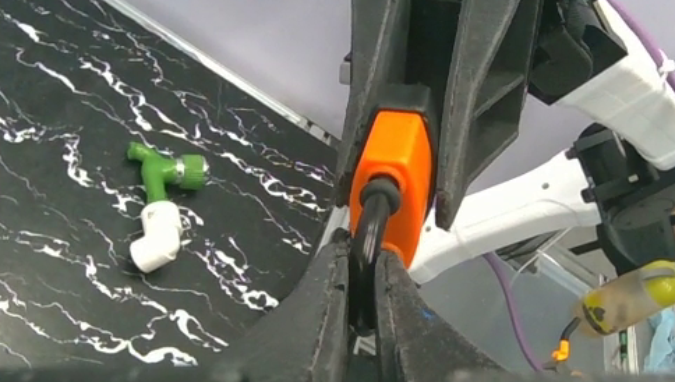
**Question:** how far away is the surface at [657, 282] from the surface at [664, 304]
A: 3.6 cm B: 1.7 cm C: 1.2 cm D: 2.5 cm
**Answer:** A

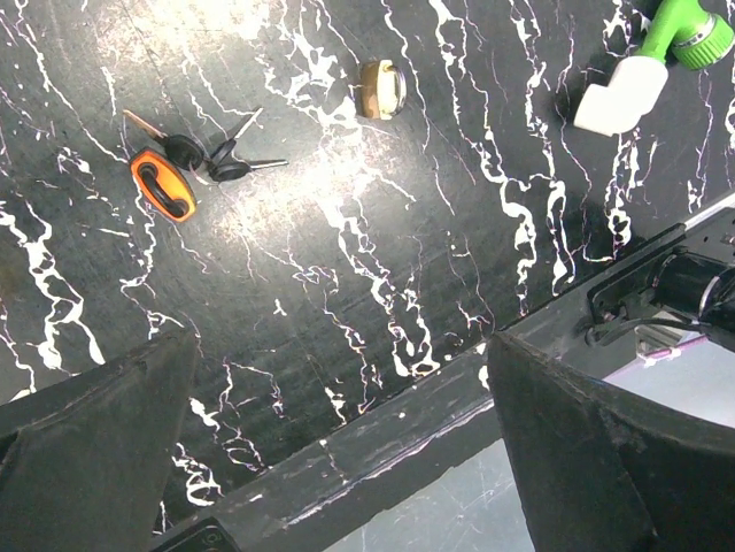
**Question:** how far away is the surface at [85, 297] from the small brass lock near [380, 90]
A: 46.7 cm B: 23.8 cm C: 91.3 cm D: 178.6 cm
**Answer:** B

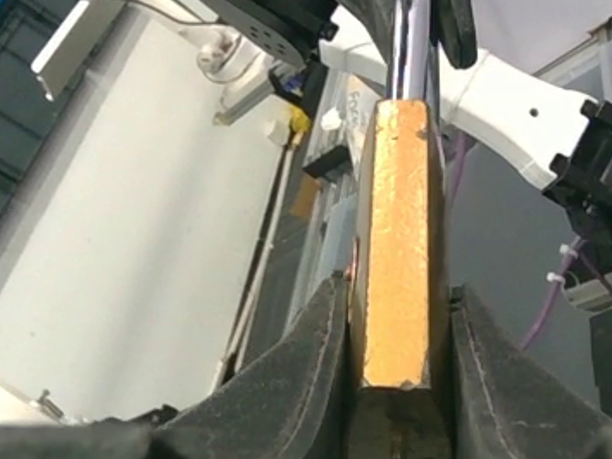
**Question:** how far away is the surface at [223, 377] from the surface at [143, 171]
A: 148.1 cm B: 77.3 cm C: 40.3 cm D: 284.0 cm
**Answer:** B

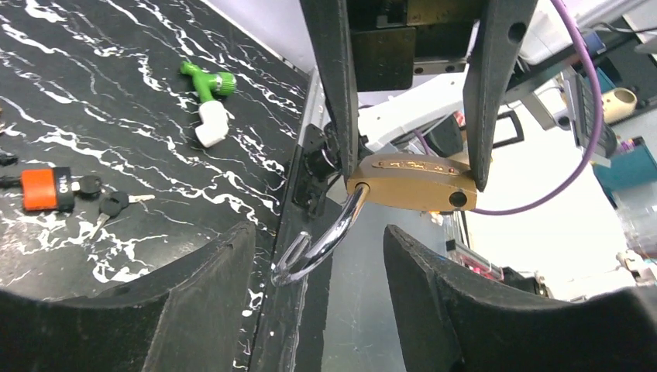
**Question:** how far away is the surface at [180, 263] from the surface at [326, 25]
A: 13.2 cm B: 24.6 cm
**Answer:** A

